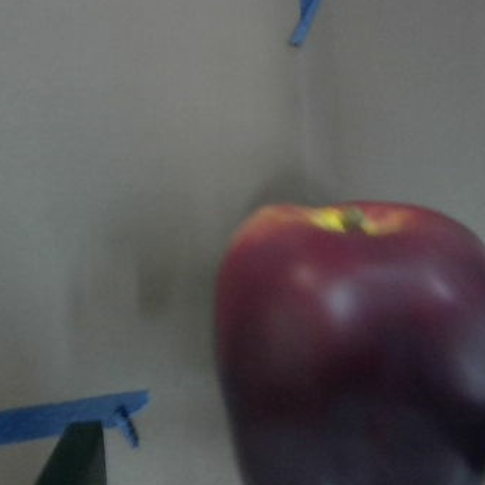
the red apple seen at x=368, y=348 left/right of gripper	right
forward TCP travel left to the red apple seen at x=368, y=348 (cm)	1.1
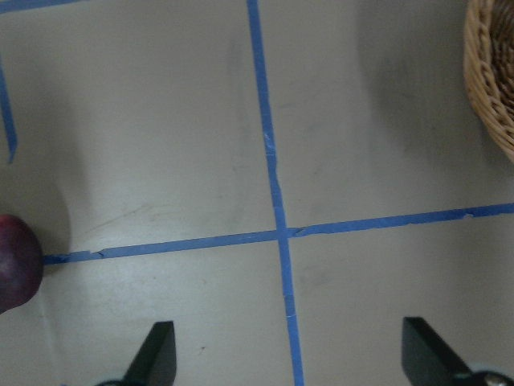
the maroon apple seen at x=20, y=248 left/right of gripper	left
forward TCP travel left to the maroon apple seen at x=20, y=248 (cm)	17.7
